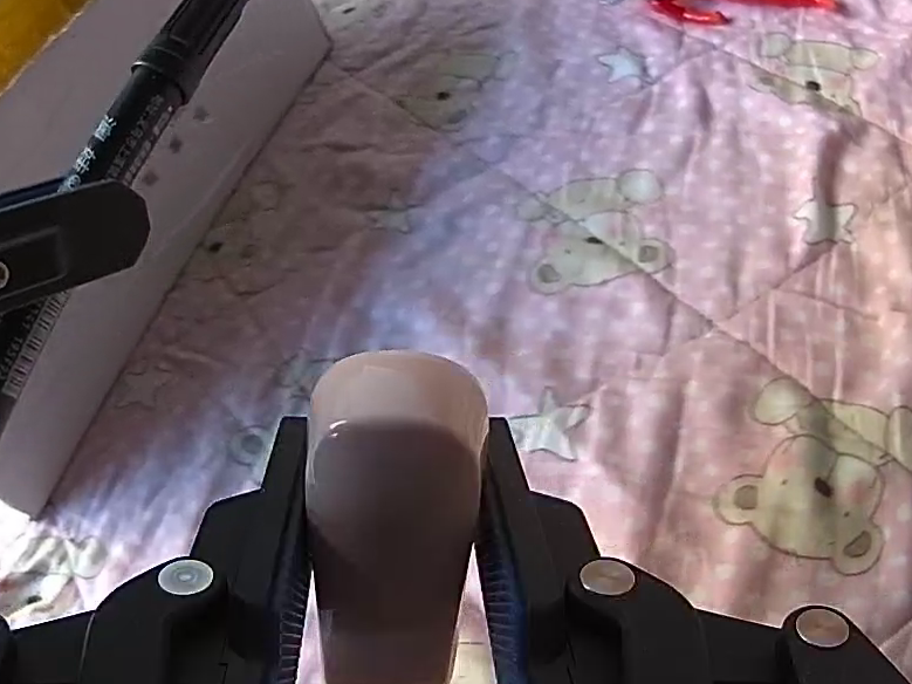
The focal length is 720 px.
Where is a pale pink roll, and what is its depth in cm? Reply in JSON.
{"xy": [396, 508], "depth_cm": 8.8}
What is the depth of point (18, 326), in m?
0.131
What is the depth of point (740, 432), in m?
0.196
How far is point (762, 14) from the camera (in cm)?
30.6
